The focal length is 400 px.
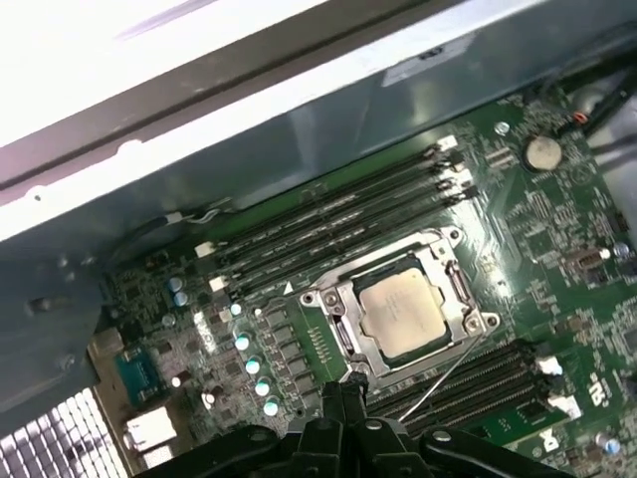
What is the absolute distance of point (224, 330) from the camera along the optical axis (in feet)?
0.776

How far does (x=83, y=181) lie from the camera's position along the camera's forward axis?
86mm

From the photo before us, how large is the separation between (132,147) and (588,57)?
0.264 meters

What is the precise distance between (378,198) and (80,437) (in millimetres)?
201

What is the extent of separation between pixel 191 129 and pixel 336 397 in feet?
0.308

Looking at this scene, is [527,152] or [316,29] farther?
[527,152]

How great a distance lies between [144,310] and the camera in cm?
23.8

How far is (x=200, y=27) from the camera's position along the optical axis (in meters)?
0.252

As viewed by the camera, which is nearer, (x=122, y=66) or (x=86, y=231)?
(x=86, y=231)

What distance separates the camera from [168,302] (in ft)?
0.779

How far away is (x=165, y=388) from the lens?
0.234 metres

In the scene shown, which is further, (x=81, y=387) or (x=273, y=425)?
(x=273, y=425)

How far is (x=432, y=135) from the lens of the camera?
234 mm

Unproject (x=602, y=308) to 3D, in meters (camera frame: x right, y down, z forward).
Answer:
(0.171, 0.038, 0.234)

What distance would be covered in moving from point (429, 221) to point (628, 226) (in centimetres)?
11.6

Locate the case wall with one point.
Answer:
(300, 130)

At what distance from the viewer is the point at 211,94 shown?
0.085 meters

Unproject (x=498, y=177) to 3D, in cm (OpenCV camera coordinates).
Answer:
(10.9, -4.0, 23.6)
